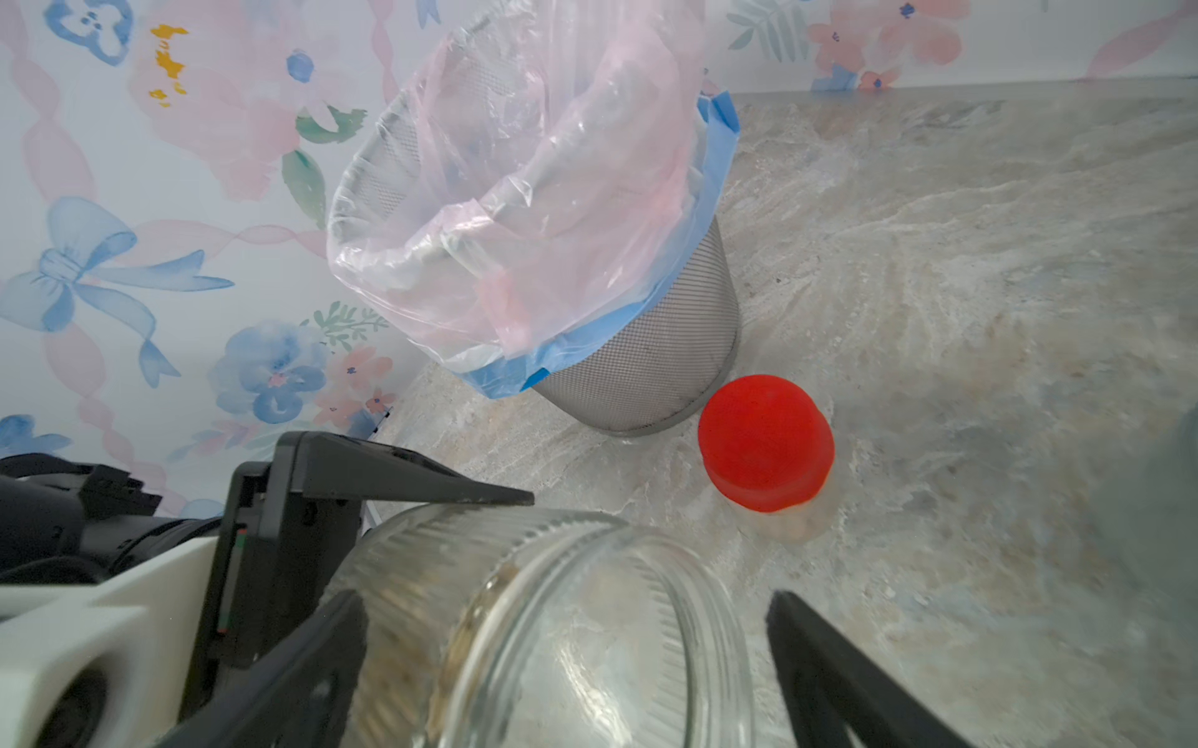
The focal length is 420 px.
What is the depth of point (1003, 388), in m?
0.292
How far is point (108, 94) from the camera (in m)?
0.414
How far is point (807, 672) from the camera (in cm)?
8.1
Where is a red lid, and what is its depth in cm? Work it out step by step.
Position in the image: (767, 445)
Opposite edges: (704, 462), (827, 422)
Span in the image = sqrt((827 - 704)**2 + (462 - 422)**2) = 129 px
Physical span ~ 6.9 cm
Distance = focal length * physical span / span in the image = 420 * 6.9 / 129 = 22.5 cm
